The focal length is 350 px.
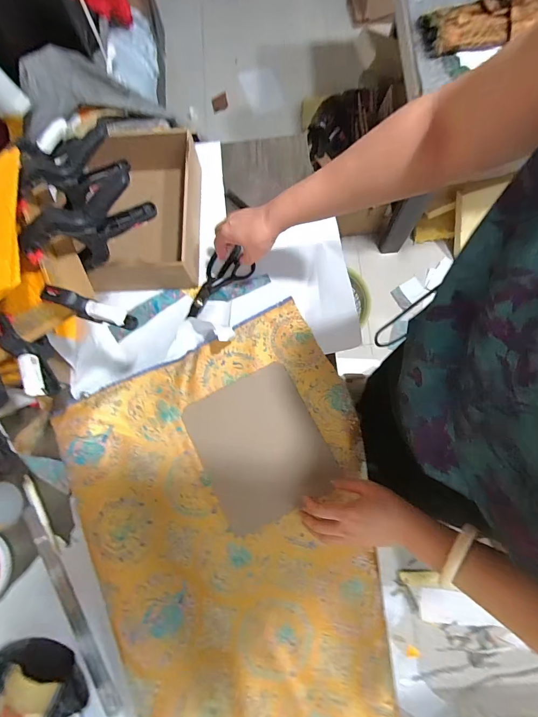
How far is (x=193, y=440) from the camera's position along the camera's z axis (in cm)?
58.1

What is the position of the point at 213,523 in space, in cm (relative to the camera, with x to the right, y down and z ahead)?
(-8.7, 25.9, 54.6)

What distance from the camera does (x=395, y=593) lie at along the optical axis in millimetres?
1085

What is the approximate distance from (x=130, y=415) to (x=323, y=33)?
6.519 ft

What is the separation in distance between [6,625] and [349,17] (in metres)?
2.427

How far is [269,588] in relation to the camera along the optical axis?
52.7 centimetres

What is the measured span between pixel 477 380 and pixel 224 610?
1.612ft

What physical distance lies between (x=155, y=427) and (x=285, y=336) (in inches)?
10.39

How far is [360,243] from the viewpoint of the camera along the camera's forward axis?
52.31 inches

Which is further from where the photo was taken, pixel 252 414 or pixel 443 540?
pixel 252 414

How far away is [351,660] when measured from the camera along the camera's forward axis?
1.631 feet

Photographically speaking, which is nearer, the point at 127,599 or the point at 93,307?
the point at 93,307

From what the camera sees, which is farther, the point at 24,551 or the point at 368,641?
the point at 24,551

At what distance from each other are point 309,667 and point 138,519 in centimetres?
32.3

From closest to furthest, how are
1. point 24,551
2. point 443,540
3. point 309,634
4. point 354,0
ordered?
point 443,540 < point 309,634 < point 24,551 < point 354,0

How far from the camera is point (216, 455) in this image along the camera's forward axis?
580mm

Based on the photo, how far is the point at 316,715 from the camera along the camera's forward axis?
48.2 centimetres

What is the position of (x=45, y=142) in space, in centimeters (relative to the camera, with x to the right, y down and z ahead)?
(-32.3, -31.2, 50.3)

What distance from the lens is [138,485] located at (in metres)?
0.520

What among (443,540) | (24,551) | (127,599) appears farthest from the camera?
(24,551)

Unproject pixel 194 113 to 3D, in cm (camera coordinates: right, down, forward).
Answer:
(-32.3, -106.8, 151.8)

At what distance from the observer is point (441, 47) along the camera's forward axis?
2.147 feet

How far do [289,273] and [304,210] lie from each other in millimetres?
187
